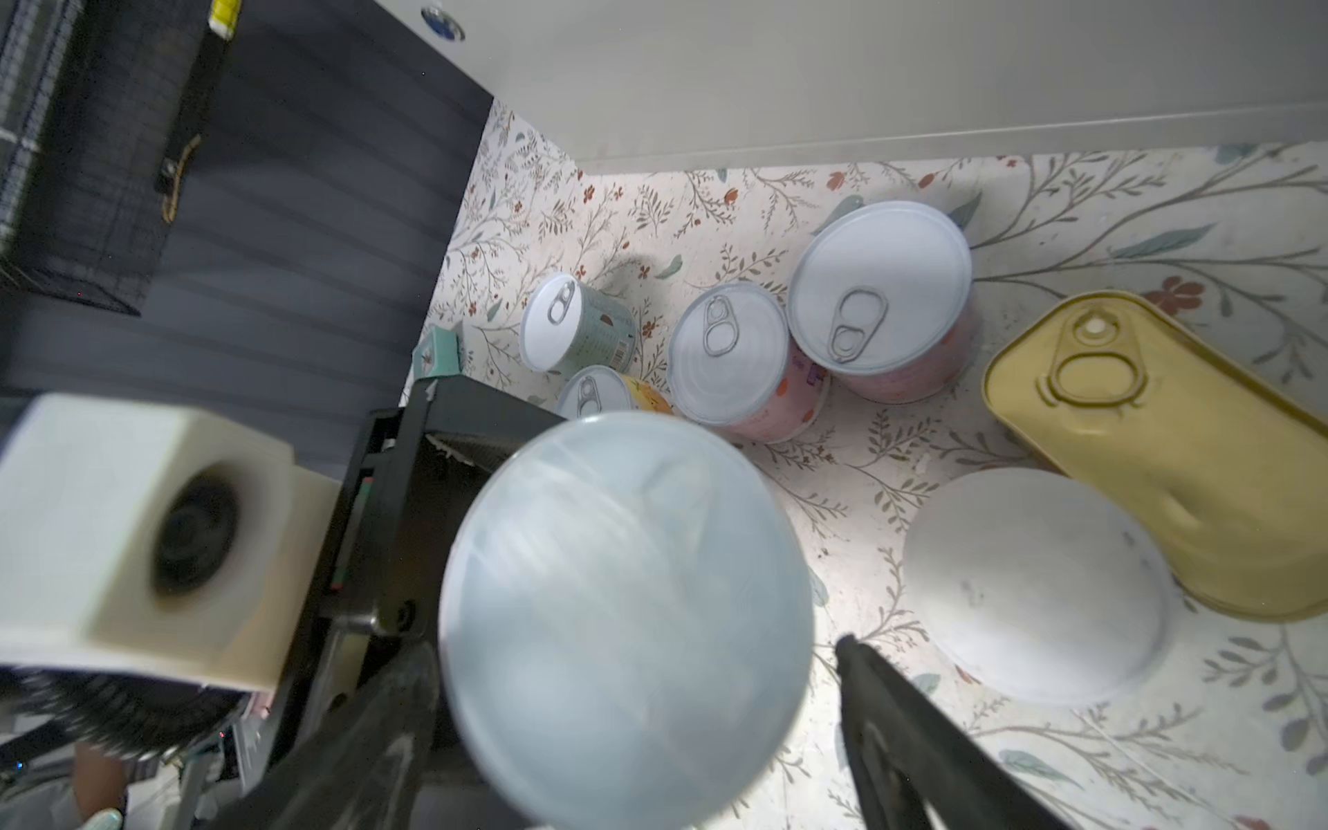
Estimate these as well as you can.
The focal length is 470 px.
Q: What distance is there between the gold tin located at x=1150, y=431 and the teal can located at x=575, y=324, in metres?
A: 0.291 m
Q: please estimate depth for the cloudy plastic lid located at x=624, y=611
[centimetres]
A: 9.3 cm
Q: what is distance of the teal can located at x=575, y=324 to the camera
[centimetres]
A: 33.9 cm
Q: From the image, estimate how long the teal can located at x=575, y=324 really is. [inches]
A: 3.7 in
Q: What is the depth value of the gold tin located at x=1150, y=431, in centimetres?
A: 15.2 cm
